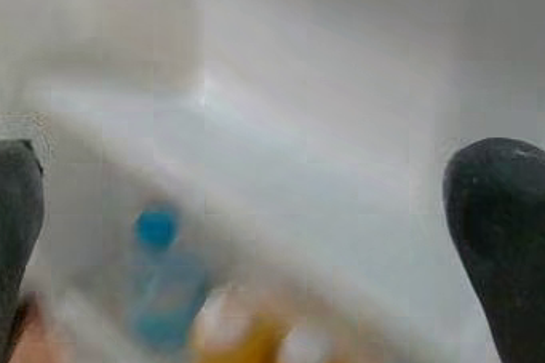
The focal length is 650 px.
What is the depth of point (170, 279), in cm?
50.3
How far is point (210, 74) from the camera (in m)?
0.399
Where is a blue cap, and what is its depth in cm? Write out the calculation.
Pixel: (157, 224)
Endpoints: (156, 208), (156, 248)
Span in the image = 248 − 208 = 40 px
Real span ≈ 3.0 cm
Depth = focal length × real span / span in the image = 650 × 3.0 / 40 = 48.8 cm
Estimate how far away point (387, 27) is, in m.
0.295
